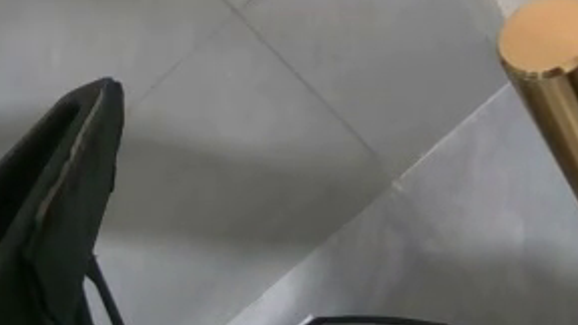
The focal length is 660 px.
What's the length of the vector from the surface at column 287, row 297 to the surface at column 167, row 23? A rough figure will do.
47 cm
From the camera, how far is the surface at column 287, row 297? A rough figure will do.
96 cm
Which is closer to the camera if you compare the surface at column 167, row 23 and the surface at column 446, row 269?
the surface at column 167, row 23
What depth would a depth sensor at the camera report for the surface at column 298, row 1? A rough figure will do.
67 cm
The surface at column 390, row 35: less than 100 cm from camera? Reply YES or NO.
YES
